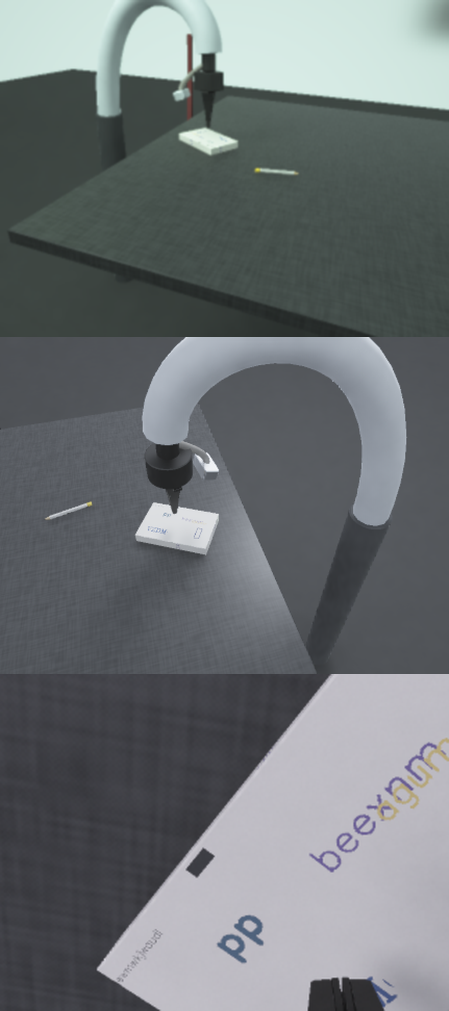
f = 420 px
(1) Distance of point column 157, row 738 relative to the box at column 388, row 845 (meters)? A rough figure will do. Answer in JSON.
Solution: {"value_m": 0.08}
(2) The box at column 388, row 845: more than 0.09 meters from the lens or not? Answer in JSON.
Solution: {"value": true}
(3) Estimate the distance from the camera to point column 160, row 712. Give it in meters. A rough figure will do. Answer in JSON.
Solution: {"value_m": 0.13}
